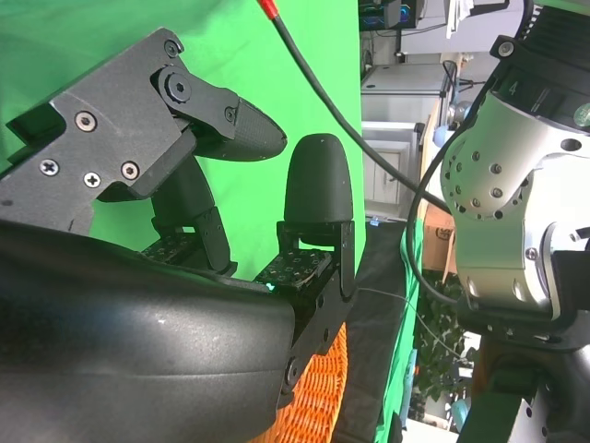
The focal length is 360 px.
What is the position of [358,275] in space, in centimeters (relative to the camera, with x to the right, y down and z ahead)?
(18.9, 17.7, 115.8)

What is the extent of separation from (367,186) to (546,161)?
2163 mm

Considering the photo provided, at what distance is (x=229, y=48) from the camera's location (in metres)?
0.29

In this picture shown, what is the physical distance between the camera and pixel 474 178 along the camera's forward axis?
19.0 centimetres

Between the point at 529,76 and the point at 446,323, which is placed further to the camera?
the point at 446,323

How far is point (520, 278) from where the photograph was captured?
181 millimetres

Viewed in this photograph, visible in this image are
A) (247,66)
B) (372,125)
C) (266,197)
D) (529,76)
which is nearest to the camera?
(529,76)

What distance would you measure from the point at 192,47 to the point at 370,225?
1.13m

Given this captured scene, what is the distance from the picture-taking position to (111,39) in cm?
19.0

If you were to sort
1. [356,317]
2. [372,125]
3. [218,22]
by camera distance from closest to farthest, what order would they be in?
[218,22] < [356,317] < [372,125]

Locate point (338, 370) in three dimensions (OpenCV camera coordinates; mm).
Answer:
(49, 186, 444)

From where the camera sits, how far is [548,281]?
0.570 ft

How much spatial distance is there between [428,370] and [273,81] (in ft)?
13.19

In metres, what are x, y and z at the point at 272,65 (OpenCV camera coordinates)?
(-0.027, -0.154, 0.357)

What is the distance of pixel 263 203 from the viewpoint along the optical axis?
1.207ft

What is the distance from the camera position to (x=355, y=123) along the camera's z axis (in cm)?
66.8

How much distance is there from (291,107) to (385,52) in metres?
3.38

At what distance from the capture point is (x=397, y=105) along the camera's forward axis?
2.32 m

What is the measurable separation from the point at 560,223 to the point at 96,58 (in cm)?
24.8

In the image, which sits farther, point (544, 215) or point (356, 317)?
point (356, 317)

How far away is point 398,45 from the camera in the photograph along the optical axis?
3.30 m

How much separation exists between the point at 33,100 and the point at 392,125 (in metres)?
2.20
